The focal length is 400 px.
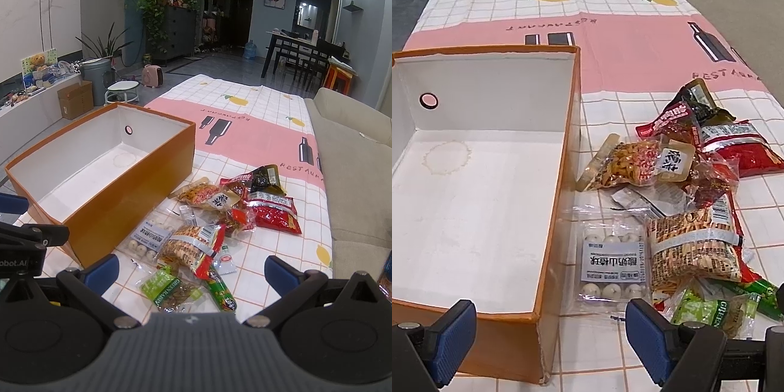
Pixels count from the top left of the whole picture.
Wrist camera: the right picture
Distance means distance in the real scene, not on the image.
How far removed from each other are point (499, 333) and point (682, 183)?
9.77 inches

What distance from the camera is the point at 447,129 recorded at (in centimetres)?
47.1

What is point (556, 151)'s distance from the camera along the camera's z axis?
1.460 ft

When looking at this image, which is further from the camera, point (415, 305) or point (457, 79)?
point (457, 79)

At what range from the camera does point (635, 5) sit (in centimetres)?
78.1

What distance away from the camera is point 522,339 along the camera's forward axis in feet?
0.674

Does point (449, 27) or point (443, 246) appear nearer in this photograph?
point (443, 246)

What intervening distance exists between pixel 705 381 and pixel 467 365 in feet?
0.757

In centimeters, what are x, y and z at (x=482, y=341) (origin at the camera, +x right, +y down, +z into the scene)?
(-6.0, 8.3, 21.4)

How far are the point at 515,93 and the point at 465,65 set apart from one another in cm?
6.4

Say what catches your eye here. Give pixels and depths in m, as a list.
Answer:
- green raisin pack (713,309): 0.272 m
- red chilli pack (744,149): 0.427 m
- orange box (397,305): 0.190 m
- striped peanut bag (696,249): 0.294 m

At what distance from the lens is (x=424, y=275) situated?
33.5 cm

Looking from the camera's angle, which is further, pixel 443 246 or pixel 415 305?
pixel 443 246

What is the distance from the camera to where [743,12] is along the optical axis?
79.7 centimetres

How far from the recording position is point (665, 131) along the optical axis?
439 millimetres

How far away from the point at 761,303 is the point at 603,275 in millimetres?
140

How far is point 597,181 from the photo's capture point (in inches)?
16.27

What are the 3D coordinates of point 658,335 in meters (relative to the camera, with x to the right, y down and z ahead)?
(0.020, 0.038, 0.105)
